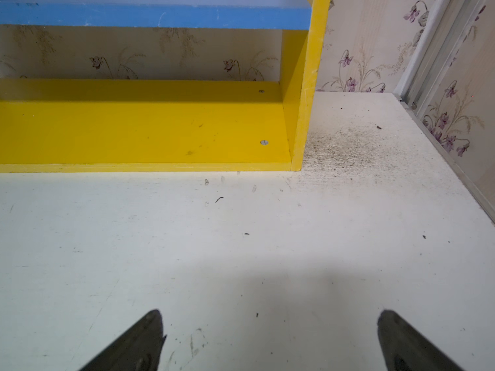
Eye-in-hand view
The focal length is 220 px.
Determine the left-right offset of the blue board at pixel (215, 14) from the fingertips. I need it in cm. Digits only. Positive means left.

3.5

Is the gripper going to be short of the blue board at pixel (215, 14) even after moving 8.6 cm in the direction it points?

Yes

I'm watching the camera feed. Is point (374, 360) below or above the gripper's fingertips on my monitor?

Below

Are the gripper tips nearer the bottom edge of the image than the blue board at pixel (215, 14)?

Yes

